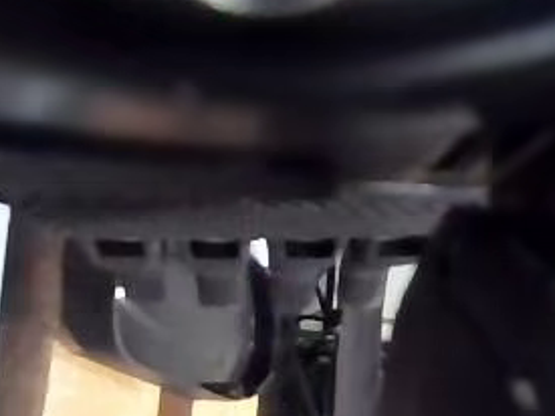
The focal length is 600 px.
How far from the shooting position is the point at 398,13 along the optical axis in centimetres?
5.0

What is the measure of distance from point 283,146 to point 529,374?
2.9 centimetres

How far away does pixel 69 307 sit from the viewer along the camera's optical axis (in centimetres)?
32.7

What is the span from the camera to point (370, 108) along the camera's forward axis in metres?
0.05

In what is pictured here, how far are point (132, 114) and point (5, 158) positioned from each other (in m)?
0.01

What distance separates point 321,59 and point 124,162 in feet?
0.07

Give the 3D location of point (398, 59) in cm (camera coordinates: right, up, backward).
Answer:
(1.0, 1.1, -5.1)

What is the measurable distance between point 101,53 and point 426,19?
0.03 m

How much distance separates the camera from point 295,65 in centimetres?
5.2

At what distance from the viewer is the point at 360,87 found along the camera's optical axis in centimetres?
5.3

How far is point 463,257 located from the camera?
54 millimetres

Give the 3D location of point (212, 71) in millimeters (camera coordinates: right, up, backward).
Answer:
(-5, 11, -53)

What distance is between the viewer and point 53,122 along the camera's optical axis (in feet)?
0.18

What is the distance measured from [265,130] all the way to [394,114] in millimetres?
11

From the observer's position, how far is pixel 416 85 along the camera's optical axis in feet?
0.17

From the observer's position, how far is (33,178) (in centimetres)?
6.4

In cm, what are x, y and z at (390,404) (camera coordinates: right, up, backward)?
(1.2, -2.0, -5.8)
